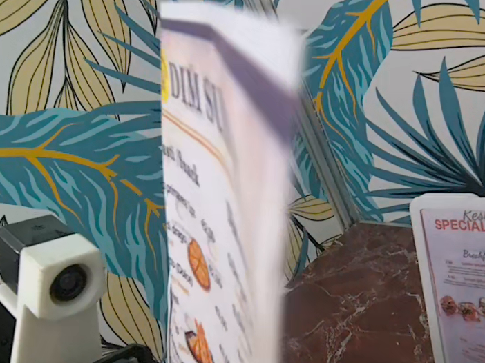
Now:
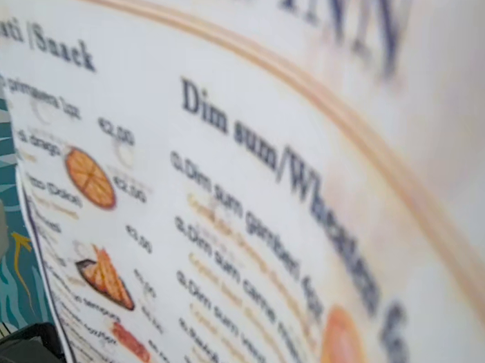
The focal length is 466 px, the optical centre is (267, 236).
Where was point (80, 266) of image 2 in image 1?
moved
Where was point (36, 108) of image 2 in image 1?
moved
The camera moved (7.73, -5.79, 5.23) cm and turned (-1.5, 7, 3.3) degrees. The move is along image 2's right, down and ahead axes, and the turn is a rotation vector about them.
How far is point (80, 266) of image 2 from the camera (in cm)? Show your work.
Same point in image 1: it moved, so can't triangulate
Estimated depth ≈ 15.6 cm
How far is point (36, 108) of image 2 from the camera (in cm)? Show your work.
Same point in image 1: it moved, so can't triangulate
Estimated depth ≈ 12.8 cm
